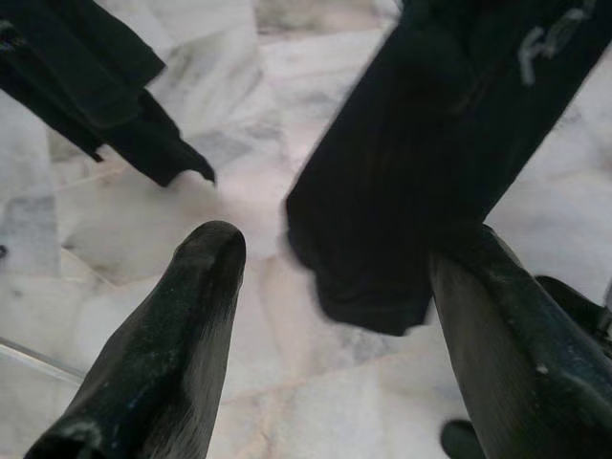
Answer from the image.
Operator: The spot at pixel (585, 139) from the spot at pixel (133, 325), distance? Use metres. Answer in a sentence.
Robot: From the spot at pixel (585, 139) to the spot at pixel (133, 325) it is 1.004 m.
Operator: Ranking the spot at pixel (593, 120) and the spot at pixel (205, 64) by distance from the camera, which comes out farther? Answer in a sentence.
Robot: Between the spot at pixel (593, 120) and the spot at pixel (205, 64), the one lying at greater depth is the spot at pixel (205, 64).
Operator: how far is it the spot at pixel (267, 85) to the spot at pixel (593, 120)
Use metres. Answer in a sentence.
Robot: The Euclidean distance from the spot at pixel (267, 85) to the spot at pixel (593, 120) measures 0.737 m.
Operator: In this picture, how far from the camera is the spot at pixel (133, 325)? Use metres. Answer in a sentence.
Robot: The camera is separated from the spot at pixel (133, 325) by 0.062 m.
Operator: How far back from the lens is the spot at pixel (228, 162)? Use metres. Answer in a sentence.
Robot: The distance between the camera and the spot at pixel (228, 162) comes out to 0.889 m.
